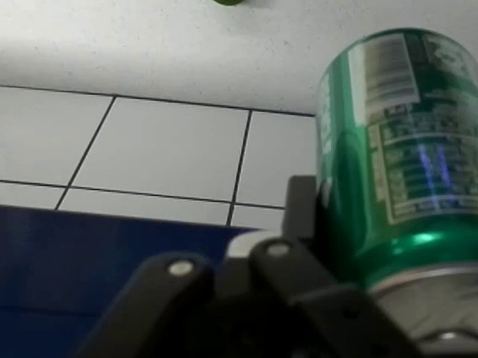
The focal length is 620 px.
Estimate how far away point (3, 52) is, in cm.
87.9
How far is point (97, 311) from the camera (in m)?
0.222
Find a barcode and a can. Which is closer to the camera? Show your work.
Barcode: at (388, 68), depth ≈ 17.1 cm
Can: at (433, 222), depth ≈ 12.6 cm
Depths: 12.6 < 17.1
Closer to the camera: can
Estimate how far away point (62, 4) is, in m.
0.832
